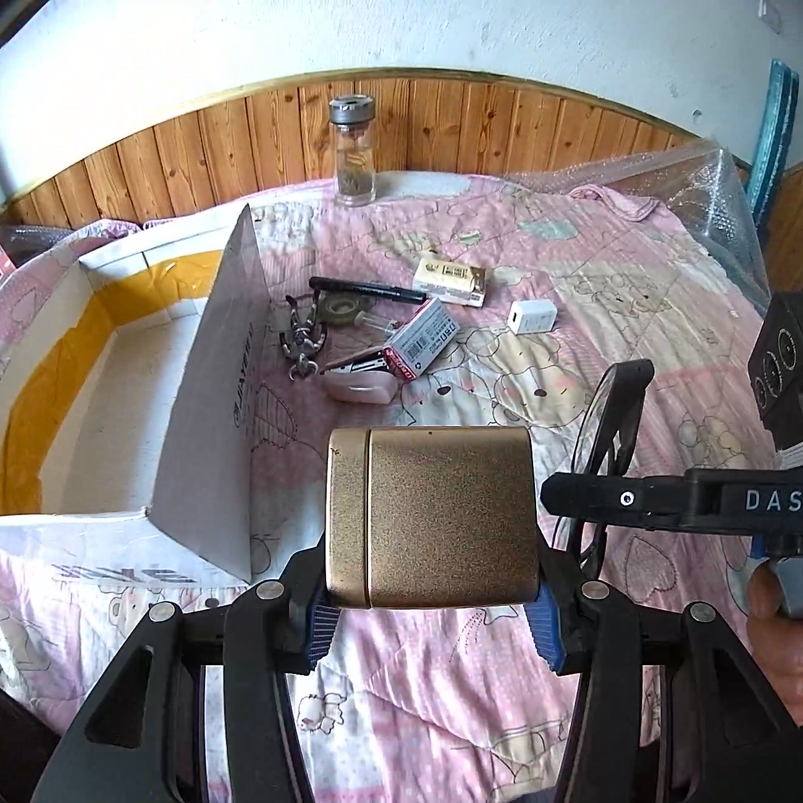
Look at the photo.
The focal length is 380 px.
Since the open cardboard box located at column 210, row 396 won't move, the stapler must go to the left in the image to meet it.
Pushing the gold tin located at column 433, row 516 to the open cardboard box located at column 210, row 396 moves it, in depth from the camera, farther
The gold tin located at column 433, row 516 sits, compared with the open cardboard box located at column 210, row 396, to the right in the photo.
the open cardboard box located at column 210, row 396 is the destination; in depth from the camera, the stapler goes closer
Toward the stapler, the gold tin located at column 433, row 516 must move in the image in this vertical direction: up.
